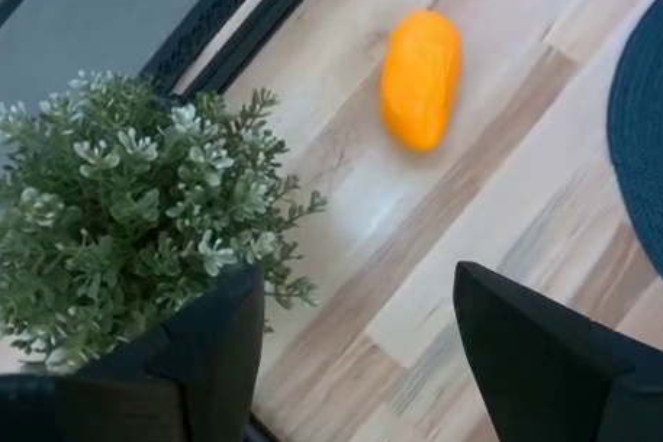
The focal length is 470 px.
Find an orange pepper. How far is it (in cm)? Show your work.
Pixel: (421, 74)
Opposite edges: (407, 147), (433, 12)
Size in pixels = √((433 − 407)² + (147 − 12)²) = 137 px
Real size ≈ 10.7 cm
Distance from the camera = focal length × real size ÷ size in pixels = 470 × 10.7 ÷ 137 = 36.7 cm
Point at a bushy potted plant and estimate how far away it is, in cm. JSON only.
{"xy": [138, 192], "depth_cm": 20.4}
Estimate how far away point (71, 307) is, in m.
0.197
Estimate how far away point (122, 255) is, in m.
0.216
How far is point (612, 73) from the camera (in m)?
0.362
